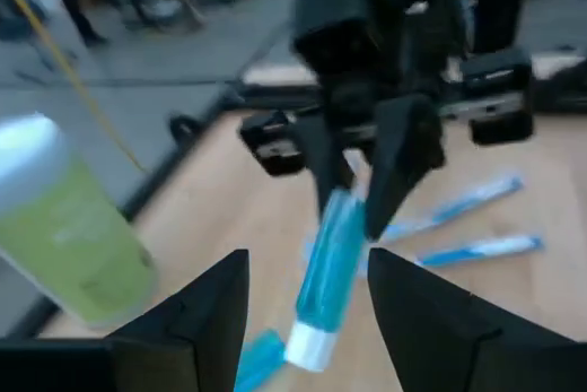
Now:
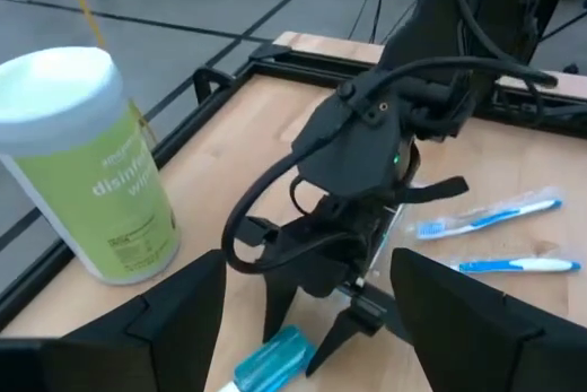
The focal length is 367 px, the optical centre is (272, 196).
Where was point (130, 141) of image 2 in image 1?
[82, 190]
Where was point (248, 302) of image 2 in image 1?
hidden
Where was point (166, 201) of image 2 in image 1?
[135, 242]
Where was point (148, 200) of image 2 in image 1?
[112, 242]
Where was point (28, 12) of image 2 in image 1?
[40, 93]
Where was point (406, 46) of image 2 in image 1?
moved
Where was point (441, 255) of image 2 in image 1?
[404, 253]
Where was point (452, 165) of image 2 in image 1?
hidden
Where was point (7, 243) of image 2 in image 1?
hidden
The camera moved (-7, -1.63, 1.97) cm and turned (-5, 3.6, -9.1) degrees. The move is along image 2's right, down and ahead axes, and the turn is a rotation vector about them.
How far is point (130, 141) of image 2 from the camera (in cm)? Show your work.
Same point in image 1: (82, 190)
Lens distortion: small
Without the rotation = (82, 190) rotated by (5, -3.6, 9.1) degrees = (56, 124)
Disparity in x = 56 − 130 = -74 px
Pixels from centre = 56 − 272 = -216 px
Depth = (focal length × move right − pixels from centre × move ahead) ÷ disparity = (367 × (-7) − (-216) × 1.97) ÷ (-74) = (-2569 − (-425.52)) ÷ (-74) = -2143.48 ÷ (-74) = 29.0 cm
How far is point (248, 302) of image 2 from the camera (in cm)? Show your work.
Same point in image 1: hidden, so can't triangulate
Depth ≈ 36.3 cm
